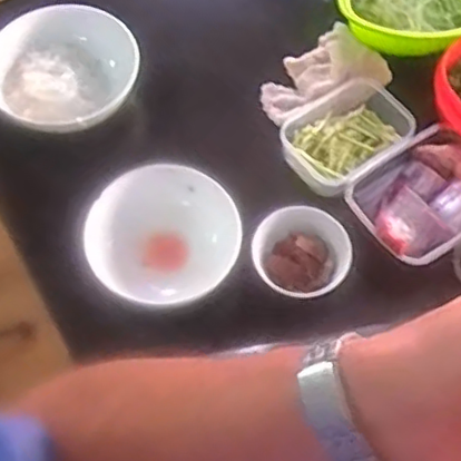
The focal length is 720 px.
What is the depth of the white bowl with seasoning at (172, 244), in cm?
80.7
